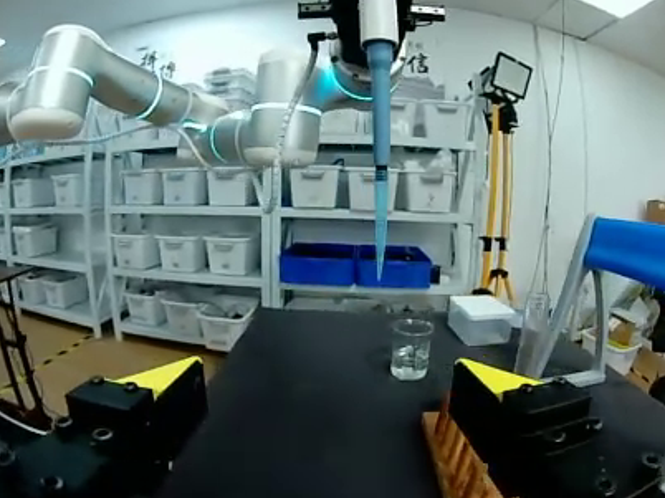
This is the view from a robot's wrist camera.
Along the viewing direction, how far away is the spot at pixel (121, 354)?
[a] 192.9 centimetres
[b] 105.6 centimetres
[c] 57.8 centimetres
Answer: a
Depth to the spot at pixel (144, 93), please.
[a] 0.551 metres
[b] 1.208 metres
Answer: a
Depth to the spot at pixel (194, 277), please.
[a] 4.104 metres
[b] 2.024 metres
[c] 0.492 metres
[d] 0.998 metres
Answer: b
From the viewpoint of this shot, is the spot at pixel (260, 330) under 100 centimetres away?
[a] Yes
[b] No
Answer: a
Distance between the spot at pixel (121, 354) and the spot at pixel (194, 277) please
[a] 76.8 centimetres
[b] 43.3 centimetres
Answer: a
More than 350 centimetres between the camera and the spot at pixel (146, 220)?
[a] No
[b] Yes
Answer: a
